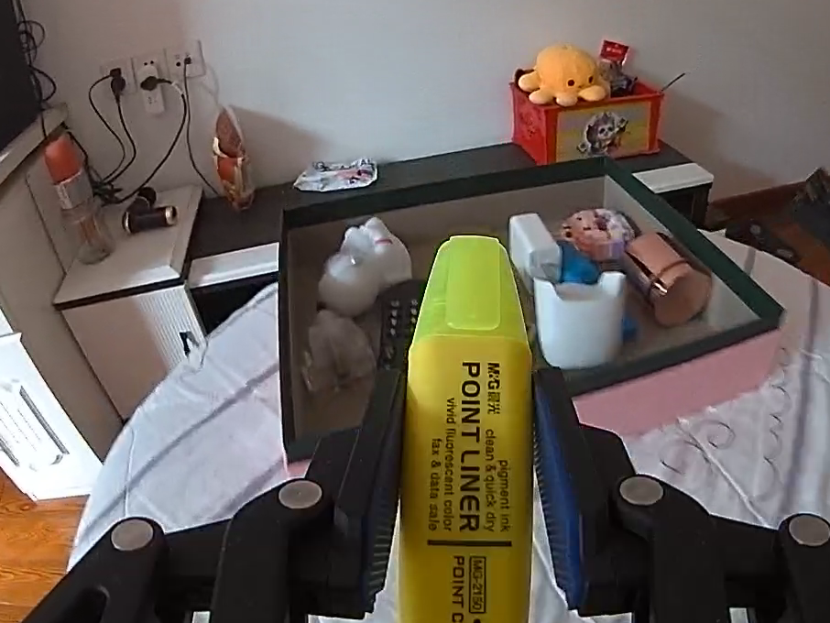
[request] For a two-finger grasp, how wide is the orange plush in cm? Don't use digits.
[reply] Nineteen centimetres
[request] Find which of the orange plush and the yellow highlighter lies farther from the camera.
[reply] The orange plush
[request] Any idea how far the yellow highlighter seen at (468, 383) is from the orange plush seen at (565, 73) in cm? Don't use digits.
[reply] One hundred twenty centimetres
